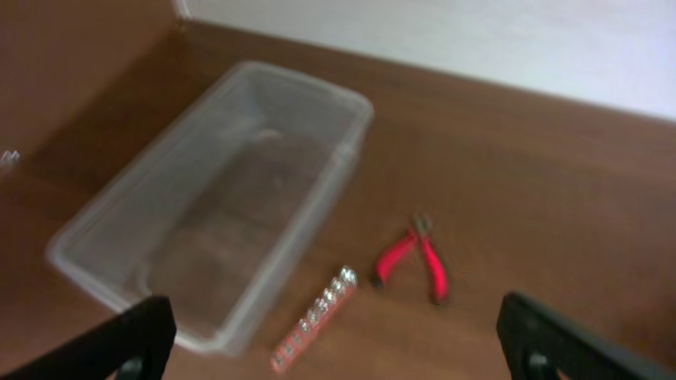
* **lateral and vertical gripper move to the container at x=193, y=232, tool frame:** 181 millimeters to the left; 162 millimeters down
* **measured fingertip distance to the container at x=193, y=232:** 378 millimeters
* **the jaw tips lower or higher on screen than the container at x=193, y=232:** lower
